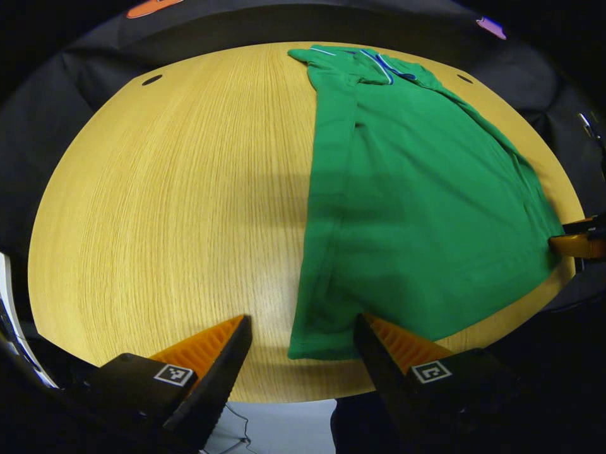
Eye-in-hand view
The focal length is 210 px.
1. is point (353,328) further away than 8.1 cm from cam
Yep
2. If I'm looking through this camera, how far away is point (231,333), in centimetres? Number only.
10.0
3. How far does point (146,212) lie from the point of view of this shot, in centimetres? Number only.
15.0
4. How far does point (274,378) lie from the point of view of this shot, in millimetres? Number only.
109
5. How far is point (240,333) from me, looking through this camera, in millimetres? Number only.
105
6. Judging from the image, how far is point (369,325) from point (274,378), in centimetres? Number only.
8.9
